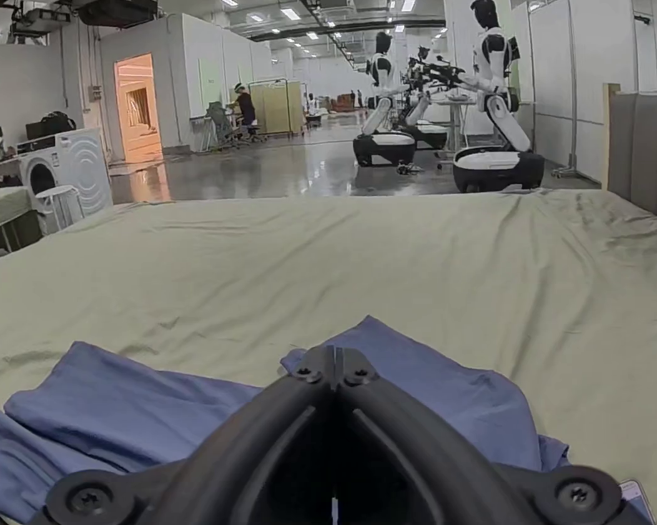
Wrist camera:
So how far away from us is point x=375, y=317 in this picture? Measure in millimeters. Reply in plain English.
From where the picture was taken, point x=375, y=317 is about 531 millimeters away.
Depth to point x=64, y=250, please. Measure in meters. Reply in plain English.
From where the picture was taken, point x=64, y=250 is about 0.887 meters away.
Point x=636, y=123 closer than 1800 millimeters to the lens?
yep
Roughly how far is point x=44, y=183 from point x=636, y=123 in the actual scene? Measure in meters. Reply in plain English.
Straight-line distance, point x=44, y=183 to point x=636, y=123: 3.608 meters.
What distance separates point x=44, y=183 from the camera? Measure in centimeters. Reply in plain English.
The range from the camera to point x=44, y=183 is 225.4 centimeters.
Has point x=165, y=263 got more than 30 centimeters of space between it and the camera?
yep
